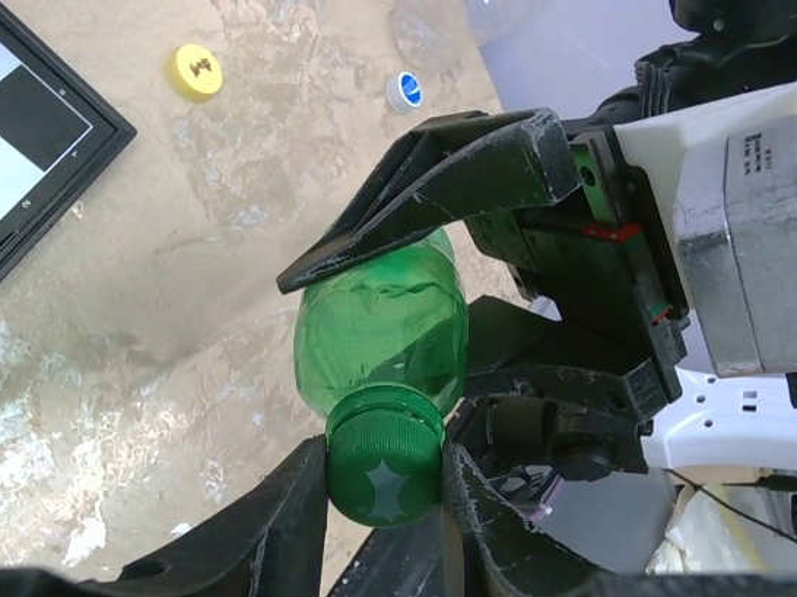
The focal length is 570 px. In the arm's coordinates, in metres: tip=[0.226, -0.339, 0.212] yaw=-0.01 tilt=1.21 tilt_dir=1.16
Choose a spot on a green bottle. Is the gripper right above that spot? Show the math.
Green bottle: pixel (383, 327)
Going straight down, the gripper lands at: (382, 448)
Error right in the image ~ 0.015 m
Error up in the image ~ 0.037 m
Image right, in the arm's axes = (cos(yaw), sin(yaw)) = (cos(-0.01), sin(-0.01)) = (1.000, -0.010)
Image up, in the arm's axes = (-sin(yaw), cos(yaw)) = (0.010, 1.000)
Move = error right * image right + error up * image up = 0.015 * (1.000, -0.010) + 0.037 * (0.010, 1.000) = (0.015, 0.037) m
Goal = tip + move = (0.226, -0.339) + (0.015, 0.037) = (0.241, -0.302) m
Distance to move = sqrt(0.015**2 + 0.037**2) = 0.040 m
Lined up (within 0.02 m)? 0.040 >= 0.02, so no
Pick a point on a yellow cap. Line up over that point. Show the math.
Yellow cap: pixel (194, 69)
Going straight down, the gripper lands at: (382, 448)
Error right in the image ~ 0.021 m (measured in the arm's xy plane; from this camera angle, the point appears left of the landing spot)
Error up in the image ~ 0.223 m
Image right, in the arm's axes = (cos(yaw), sin(yaw)) = (cos(-0.01), sin(-0.01)) = (1.000, -0.010)
Image up, in the arm's axes = (-sin(yaw), cos(yaw)) = (0.010, 1.000)
Move = error right * image right + error up * image up = 0.021 * (1.000, -0.010) + 0.223 * (0.010, 1.000) = (0.023, 0.223) m
Goal = tip + move = (0.226, -0.339) + (0.023, 0.223) = (0.249, -0.116) m
Distance to move = sqrt(0.023**2 + 0.223**2) = 0.224 m
Lined up already (within 0.02 m)? 0.224 >= 0.02, so no
